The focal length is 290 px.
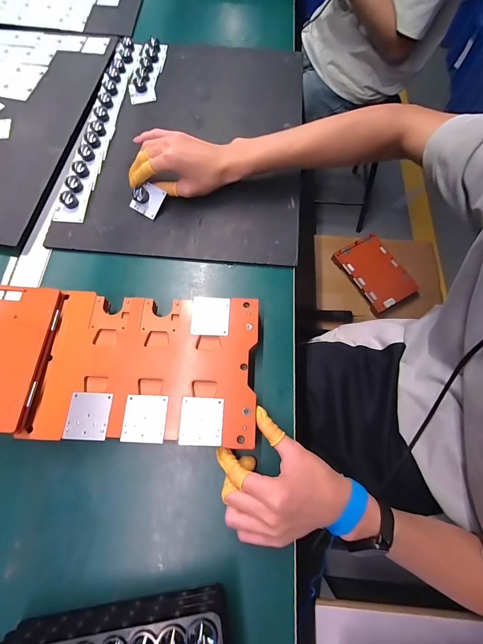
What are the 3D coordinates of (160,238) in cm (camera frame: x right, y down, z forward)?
(-11.7, -12.2, 42.8)

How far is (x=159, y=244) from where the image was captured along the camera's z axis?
1.388ft

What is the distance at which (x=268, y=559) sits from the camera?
12.51 inches

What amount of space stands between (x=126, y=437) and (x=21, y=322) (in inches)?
6.96

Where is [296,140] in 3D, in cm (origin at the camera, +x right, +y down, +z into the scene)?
(7.5, -24.7, 40.1)

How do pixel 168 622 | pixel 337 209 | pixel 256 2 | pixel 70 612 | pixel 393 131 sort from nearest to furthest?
1. pixel 168 622
2. pixel 70 612
3. pixel 393 131
4. pixel 256 2
5. pixel 337 209

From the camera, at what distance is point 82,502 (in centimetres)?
31.4

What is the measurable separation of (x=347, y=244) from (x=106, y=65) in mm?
797

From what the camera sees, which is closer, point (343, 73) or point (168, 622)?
point (168, 622)

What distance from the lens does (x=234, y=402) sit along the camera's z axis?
0.320 metres

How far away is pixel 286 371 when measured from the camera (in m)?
0.375

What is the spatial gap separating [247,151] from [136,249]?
0.206 metres

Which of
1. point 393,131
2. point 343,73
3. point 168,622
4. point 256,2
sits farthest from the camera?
point 343,73

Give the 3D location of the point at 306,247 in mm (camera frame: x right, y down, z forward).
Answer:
(224, -255, 1012)

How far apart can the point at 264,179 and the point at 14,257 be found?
400 mm

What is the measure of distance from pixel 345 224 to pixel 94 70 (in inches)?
39.70

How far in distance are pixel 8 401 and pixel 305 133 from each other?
1.558 feet

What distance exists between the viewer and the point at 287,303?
1.317 feet

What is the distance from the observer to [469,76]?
1230 mm

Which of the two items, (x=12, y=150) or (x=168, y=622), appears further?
(x=12, y=150)

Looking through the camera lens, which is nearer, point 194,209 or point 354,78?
point 194,209

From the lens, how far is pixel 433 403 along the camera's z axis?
0.421 meters

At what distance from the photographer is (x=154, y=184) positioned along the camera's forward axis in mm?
431
